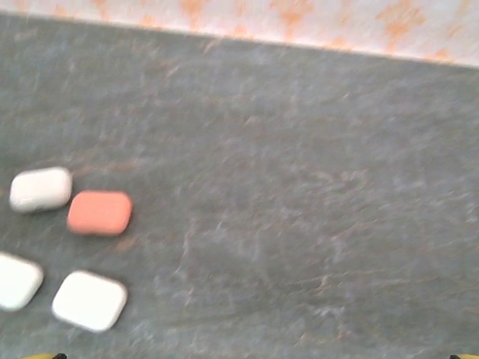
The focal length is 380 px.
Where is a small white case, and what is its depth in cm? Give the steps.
Pixel: (38, 189)
Opposite edges: (9, 194), (71, 185)
Size in the image = √((71 - 9)² + (194 - 185)²) = 63 px
True size ≈ 6.0 cm
Distance = focal length × true size / size in the image = 380 × 6.0 / 63 = 36.2 cm
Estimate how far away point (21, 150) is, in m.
0.435
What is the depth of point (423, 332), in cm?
32.7
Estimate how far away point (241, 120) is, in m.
0.454
